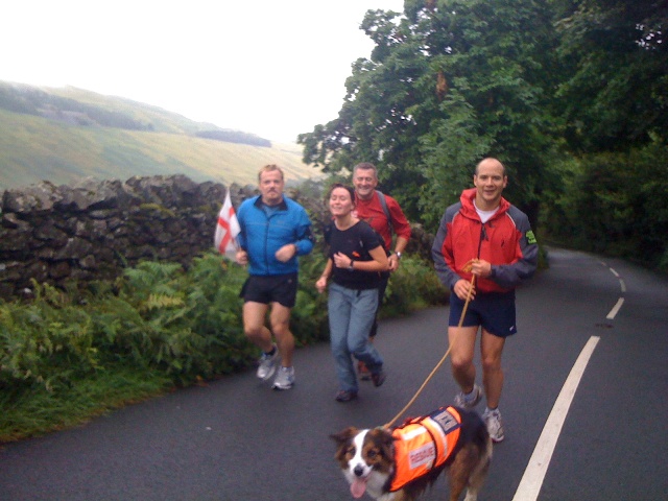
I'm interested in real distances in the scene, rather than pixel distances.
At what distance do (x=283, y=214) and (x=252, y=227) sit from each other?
31 centimetres

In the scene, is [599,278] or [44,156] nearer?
[44,156]

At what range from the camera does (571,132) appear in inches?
1002

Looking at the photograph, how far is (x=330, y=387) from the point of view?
290 inches

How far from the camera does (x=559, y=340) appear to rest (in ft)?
35.5

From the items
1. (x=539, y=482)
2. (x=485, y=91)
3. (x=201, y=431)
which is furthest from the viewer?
(x=485, y=91)

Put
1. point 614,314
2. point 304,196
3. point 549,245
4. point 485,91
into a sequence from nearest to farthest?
point 304,196 < point 614,314 < point 485,91 < point 549,245

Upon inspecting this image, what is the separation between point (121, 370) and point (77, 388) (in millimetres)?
672

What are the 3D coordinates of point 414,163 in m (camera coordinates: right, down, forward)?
(2.39, -2.57, 22.39)

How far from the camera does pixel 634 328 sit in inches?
509

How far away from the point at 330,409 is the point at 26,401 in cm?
245

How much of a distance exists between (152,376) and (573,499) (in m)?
3.95

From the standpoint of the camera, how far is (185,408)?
6.52 metres

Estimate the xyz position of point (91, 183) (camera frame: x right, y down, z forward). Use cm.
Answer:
(-280, -78, 876)

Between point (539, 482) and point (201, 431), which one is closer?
point (539, 482)

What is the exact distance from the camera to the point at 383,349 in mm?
9586

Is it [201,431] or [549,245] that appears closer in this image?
[201,431]

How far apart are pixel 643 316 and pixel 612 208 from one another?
3127cm

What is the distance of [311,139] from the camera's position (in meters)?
26.3

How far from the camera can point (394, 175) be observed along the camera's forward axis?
23875mm

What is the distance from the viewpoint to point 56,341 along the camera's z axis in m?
6.50

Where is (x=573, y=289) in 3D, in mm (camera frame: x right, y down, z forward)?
(6868, 1122, 21750)

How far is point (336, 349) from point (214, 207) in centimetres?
451
